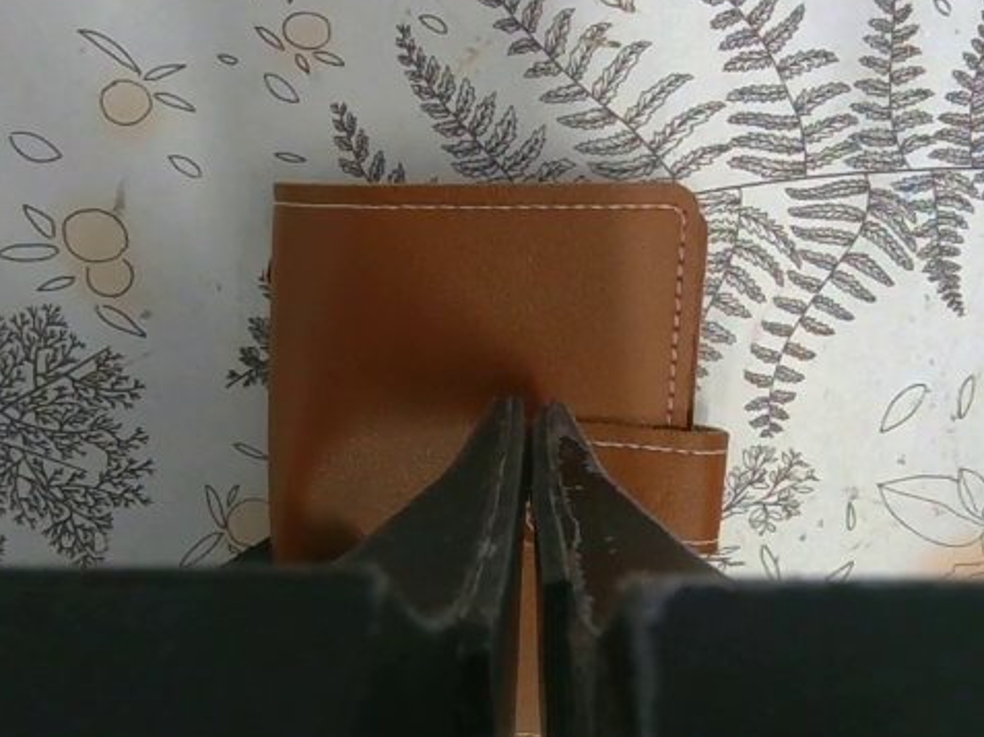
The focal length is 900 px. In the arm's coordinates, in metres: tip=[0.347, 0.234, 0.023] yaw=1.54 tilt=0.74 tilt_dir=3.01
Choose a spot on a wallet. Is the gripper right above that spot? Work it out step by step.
Wallet: at (463, 294)
Going straight down, the gripper lands at: (520, 394)
Offset right in the image ≈ -0.011 m
Offset up in the image ≈ 0.022 m
Image right, in the arm's axes = (cos(yaw), sin(yaw)) = (cos(1.54), sin(1.54)) = (0.031, 1.000)
Image up, in the arm's axes = (-sin(yaw), cos(yaw)) = (-1.000, 0.031)
Move = offset right × image right + offset up × image up = -0.011 × (0.031, 1.000) + 0.022 × (-1.000, 0.031) = (-0.022, -0.010) m
Goal = tip + move = (0.347, 0.234) + (-0.022, -0.010) = (0.325, 0.224) m
Distance to move = √((-0.022)² + (-0.010)²) = 0.024 m
Lined up (within 0.02 m)? 0.024 ≥ 0.02, so no
